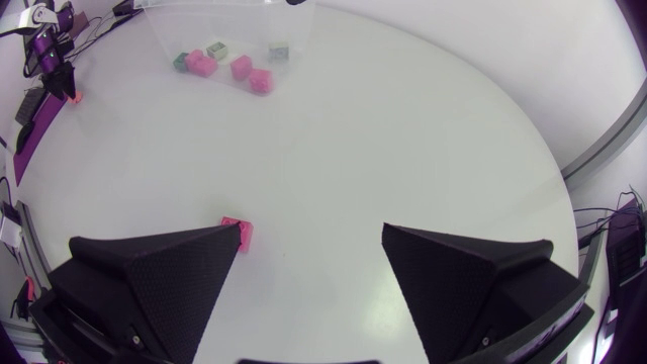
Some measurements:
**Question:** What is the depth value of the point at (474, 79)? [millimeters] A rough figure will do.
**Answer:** Looks like 441 millimeters.

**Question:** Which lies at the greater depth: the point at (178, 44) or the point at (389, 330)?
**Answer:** Looks like the point at (178, 44).

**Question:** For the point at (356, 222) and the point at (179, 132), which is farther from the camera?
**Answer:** The point at (179, 132), by depth.

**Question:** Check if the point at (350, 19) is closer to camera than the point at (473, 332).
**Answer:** no

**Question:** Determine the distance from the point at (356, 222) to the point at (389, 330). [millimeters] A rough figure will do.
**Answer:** roughly 133 millimeters

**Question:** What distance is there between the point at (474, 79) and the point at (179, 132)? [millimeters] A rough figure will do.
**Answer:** About 643 millimeters.

